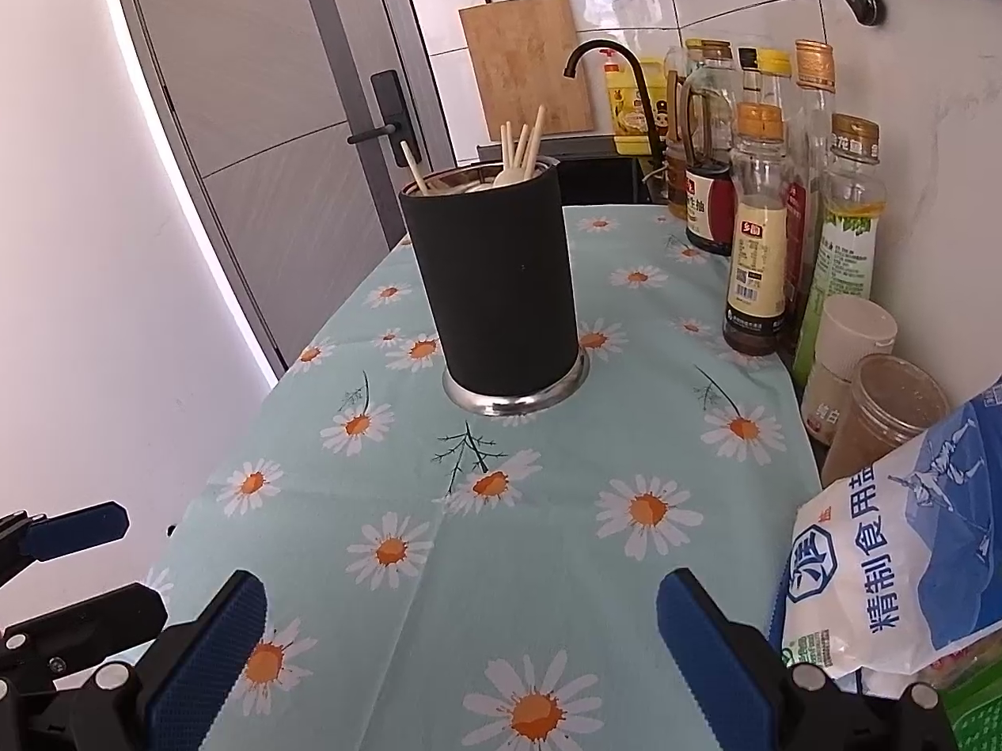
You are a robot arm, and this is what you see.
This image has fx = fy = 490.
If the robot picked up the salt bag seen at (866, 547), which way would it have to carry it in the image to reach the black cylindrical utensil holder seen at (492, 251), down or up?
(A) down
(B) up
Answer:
(B) up
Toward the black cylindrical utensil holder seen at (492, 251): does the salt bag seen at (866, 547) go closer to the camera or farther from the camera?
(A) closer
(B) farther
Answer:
(B) farther
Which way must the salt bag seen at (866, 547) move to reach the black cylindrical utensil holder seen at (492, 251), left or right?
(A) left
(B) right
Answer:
(A) left
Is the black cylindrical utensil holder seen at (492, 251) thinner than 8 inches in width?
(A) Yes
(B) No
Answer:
(A) Yes
